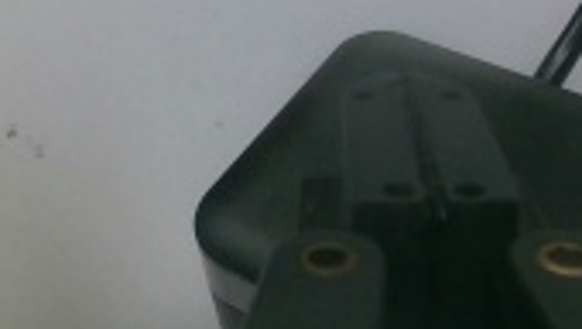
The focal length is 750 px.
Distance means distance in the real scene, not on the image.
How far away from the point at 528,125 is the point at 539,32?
4.53 inches

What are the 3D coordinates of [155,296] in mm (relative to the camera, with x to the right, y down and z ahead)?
(-30, 30, 175)

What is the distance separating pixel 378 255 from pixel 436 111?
0.099 ft

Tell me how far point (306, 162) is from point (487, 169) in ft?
0.105

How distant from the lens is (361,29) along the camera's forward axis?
23.3cm

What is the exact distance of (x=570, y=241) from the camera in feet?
0.240

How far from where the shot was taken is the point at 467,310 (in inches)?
3.14

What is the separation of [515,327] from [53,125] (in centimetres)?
17.0

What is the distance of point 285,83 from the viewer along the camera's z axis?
0.218 m

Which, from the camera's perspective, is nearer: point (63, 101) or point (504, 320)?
point (504, 320)

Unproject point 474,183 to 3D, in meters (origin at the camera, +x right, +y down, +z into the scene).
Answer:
(0.020, 0.002, 0.081)

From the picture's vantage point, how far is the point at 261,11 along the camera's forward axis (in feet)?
0.792

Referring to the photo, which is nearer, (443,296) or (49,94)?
(443,296)

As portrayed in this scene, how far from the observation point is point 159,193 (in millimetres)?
195

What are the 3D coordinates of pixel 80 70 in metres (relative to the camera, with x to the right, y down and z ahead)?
(-0.064, -0.029, 0.228)

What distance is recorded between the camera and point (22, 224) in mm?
191

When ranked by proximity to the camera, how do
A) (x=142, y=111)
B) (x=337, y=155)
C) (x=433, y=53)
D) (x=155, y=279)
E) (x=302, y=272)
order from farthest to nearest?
(x=142, y=111), (x=155, y=279), (x=433, y=53), (x=337, y=155), (x=302, y=272)

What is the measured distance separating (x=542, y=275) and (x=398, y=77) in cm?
5.1

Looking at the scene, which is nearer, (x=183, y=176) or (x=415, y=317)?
(x=415, y=317)

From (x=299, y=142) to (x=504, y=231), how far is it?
4.2 centimetres

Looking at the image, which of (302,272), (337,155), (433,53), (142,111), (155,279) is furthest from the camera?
(142,111)

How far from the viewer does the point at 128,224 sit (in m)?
0.189

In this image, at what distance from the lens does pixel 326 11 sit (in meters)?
0.239
